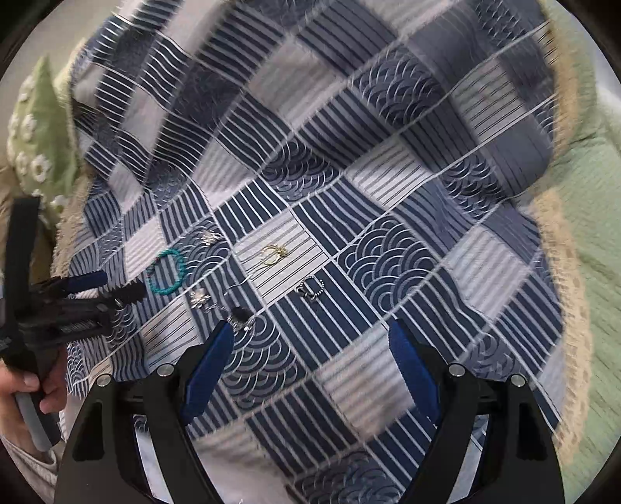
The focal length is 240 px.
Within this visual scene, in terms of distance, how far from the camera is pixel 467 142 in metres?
0.194

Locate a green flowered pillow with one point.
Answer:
(37,136)

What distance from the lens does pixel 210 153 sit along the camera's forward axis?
0.860 ft

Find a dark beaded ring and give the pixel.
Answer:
(311, 289)

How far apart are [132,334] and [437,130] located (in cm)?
40.9

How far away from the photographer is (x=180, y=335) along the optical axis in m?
0.211

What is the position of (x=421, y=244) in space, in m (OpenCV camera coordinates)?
(0.104, -0.013, 0.203)

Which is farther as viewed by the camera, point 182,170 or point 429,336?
point 182,170

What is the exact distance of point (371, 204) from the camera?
0.236 meters

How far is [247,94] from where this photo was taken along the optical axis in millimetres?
202

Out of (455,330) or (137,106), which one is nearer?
(455,330)

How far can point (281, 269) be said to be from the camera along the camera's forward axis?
22.7 centimetres

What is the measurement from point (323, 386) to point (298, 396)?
2.3cm

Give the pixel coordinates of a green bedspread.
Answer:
(582, 174)

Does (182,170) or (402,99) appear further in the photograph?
(182,170)

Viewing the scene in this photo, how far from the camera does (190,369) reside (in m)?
0.075

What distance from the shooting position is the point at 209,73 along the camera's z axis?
0.590 ft

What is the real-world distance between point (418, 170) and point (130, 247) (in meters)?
0.392

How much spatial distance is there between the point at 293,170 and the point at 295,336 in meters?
0.181

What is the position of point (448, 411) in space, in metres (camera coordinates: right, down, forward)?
(0.043, 0.047, 0.052)
